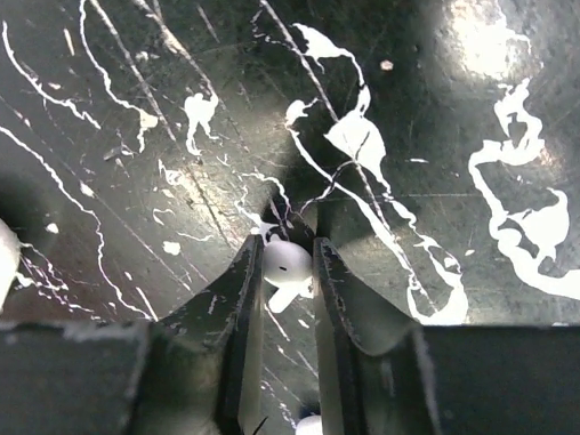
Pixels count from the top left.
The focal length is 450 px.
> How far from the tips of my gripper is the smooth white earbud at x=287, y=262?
The separation between the fingertips and the smooth white earbud at x=287, y=262 measures 0.5 cm.
